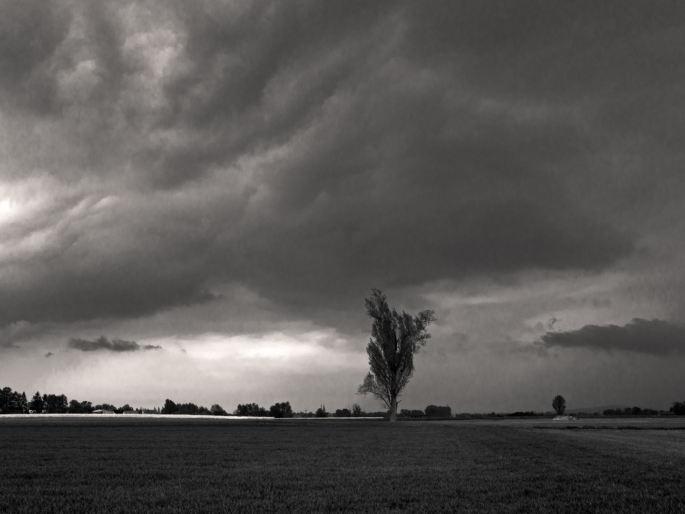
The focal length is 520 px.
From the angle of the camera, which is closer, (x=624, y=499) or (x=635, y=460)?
(x=624, y=499)

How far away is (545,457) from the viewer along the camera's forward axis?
847 inches

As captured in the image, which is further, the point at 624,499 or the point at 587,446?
the point at 587,446

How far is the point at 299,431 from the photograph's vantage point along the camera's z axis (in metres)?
47.2

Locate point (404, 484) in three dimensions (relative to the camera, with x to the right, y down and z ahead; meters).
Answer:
(1.67, 6.11, 14.12)

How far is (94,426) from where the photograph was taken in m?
55.8

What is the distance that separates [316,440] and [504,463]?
1671 centimetres

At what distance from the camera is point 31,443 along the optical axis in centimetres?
2873

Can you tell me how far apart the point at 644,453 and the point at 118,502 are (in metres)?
22.3

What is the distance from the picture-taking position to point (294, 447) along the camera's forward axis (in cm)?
2750

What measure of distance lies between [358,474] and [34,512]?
889 centimetres

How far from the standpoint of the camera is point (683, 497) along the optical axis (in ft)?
39.1

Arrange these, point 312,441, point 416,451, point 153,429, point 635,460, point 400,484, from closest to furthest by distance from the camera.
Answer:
point 400,484
point 635,460
point 416,451
point 312,441
point 153,429

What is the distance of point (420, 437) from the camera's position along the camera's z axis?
1435 inches

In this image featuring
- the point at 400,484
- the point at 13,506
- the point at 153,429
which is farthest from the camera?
the point at 153,429

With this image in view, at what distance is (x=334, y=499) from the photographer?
11734mm

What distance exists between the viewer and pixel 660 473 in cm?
1631

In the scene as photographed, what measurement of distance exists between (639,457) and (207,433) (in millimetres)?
31055

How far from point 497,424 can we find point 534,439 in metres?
39.6

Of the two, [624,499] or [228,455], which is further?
[228,455]

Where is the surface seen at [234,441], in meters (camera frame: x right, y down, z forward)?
(-6.56, 11.22, 31.95)

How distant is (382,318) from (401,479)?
64.5 m

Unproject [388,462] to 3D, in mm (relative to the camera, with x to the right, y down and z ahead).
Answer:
(1725, 7654, 19531)
